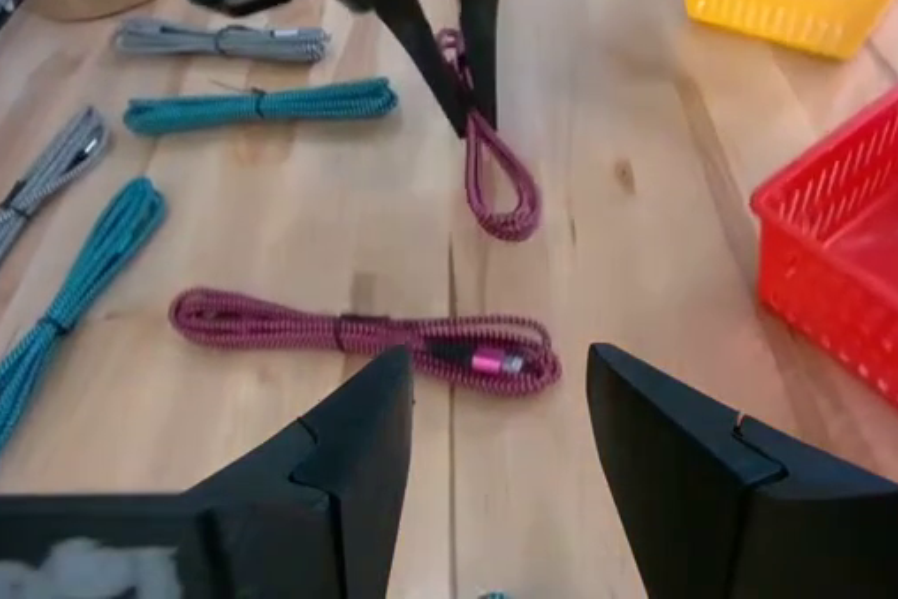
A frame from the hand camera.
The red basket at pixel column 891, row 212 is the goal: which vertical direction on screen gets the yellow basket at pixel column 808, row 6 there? down
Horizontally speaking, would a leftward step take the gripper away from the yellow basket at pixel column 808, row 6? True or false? true
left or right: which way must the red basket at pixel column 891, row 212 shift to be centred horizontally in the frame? left
